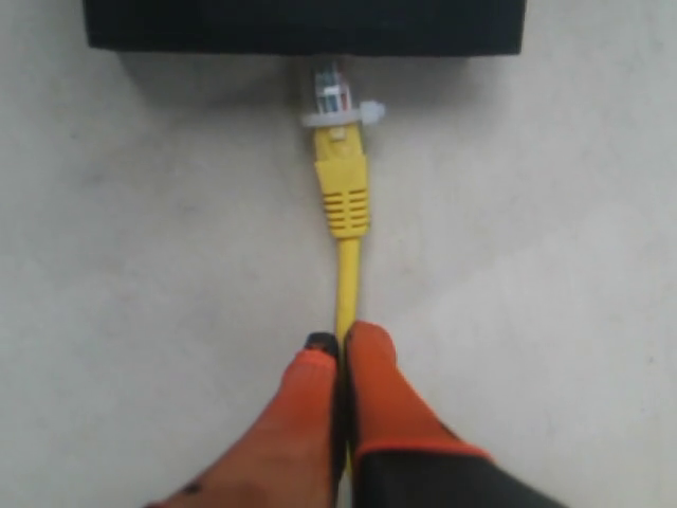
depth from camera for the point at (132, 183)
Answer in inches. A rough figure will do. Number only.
5
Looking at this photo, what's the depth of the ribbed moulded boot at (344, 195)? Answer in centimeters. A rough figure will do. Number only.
12
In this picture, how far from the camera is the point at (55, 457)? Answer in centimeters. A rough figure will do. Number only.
13
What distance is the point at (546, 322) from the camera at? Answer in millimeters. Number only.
154
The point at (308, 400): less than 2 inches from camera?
No
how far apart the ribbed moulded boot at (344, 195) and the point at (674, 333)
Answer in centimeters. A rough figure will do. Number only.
12
